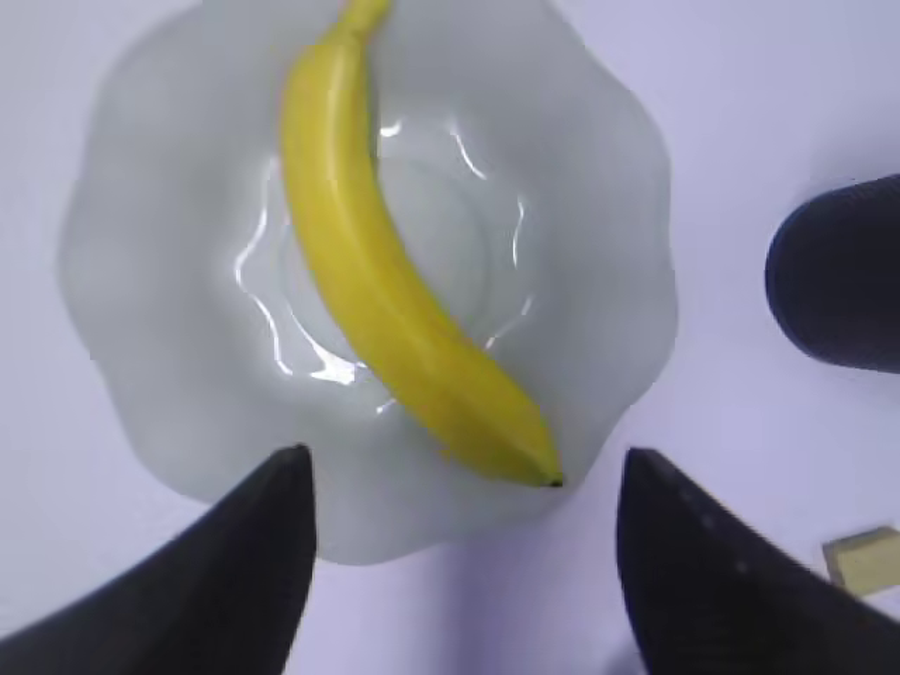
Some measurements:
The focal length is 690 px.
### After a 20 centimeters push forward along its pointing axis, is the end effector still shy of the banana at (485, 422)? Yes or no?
no

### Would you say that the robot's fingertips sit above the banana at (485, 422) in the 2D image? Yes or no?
no

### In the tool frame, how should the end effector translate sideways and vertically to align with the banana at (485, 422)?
0.9 centimeters to the right and 5.0 centimeters down

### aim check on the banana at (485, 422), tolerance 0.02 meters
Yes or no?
no

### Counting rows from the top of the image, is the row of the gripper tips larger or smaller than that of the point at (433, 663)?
smaller

